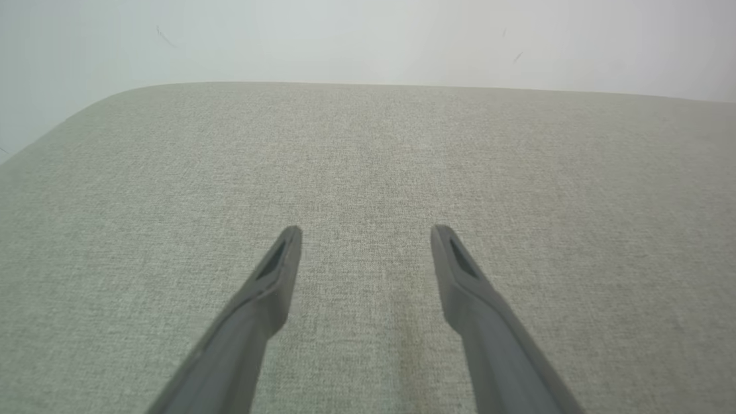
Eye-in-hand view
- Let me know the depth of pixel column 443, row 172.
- 242 millimeters.
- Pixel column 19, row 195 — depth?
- 225 millimeters.
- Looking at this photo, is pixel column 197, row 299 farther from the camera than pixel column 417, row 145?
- No.
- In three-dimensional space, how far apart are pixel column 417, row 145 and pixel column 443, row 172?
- 42 millimeters.
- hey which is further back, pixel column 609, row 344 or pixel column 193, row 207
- Pixel column 193, row 207.
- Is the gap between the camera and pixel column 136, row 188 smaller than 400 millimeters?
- Yes.
